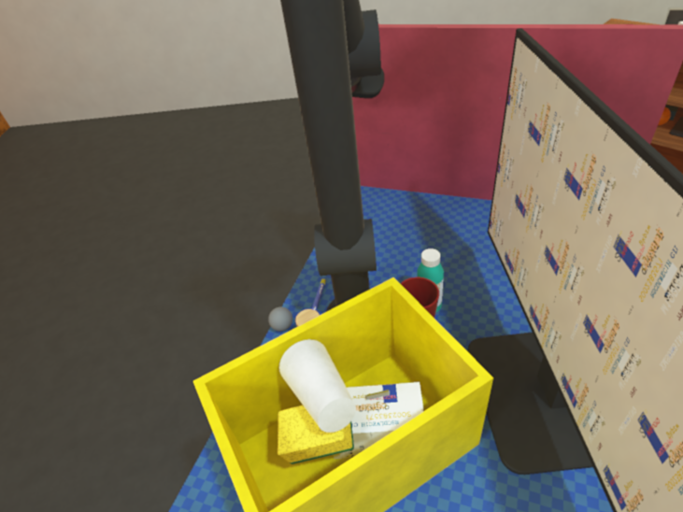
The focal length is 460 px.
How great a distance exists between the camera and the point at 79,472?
147.1 centimetres

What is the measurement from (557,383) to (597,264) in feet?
0.69

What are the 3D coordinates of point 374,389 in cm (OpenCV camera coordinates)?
(4.6, 18.5, 63.9)

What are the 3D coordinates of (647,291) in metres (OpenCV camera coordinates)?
(0.261, 0.030, 0.387)

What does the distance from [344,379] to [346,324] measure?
0.13 m

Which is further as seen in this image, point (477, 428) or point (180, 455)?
point (180, 455)

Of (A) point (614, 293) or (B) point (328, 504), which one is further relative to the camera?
(B) point (328, 504)

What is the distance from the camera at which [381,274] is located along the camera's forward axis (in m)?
0.91

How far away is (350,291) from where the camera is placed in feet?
2.36

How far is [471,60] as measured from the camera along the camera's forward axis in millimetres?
851

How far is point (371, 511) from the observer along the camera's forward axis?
0.57 metres

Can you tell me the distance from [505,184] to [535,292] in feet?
0.59

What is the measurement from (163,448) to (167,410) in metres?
0.14

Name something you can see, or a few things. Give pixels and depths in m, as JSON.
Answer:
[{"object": "cup", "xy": [318, 385], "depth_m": 0.539}, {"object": "sponge", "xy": [308, 437], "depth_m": 0.562}, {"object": "ball", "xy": [280, 319], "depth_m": 0.802}, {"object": "monitor", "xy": [605, 306], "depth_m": 0.458}]

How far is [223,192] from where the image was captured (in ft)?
8.38

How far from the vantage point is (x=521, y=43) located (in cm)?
58.7

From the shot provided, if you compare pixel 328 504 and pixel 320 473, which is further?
pixel 320 473

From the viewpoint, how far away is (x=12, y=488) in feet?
4.78
